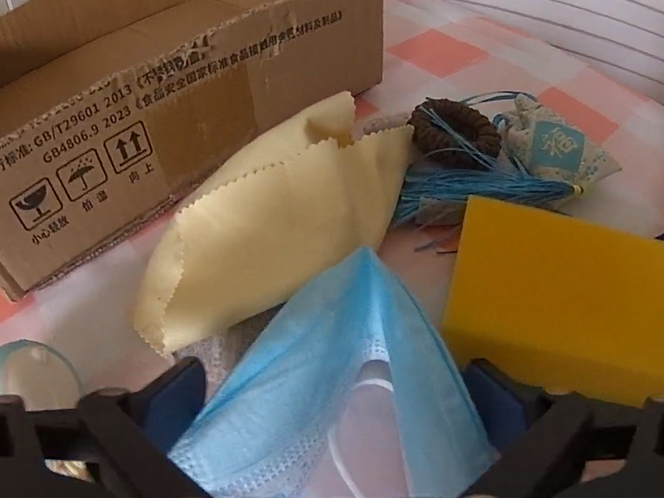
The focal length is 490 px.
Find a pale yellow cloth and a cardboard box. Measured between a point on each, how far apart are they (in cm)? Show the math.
Pale yellow cloth: pixel (307, 194), depth ≈ 18.5 cm
Cardboard box: pixel (83, 110), depth ≈ 17.2 cm
Gap in the image plane ≈ 9.5 cm
Depth gap = 18.5 - 17.2 = 1.3 cm
Total distance = sqrt(gap in the image plane^2 + depth gap^2) = sqrt(9.5^2 + 1.3^2) = 9.6 cm
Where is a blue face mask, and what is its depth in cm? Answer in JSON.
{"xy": [259, 438], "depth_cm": 12.3}
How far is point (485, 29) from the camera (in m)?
0.36
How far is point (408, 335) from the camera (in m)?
0.13
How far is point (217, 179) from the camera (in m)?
0.20
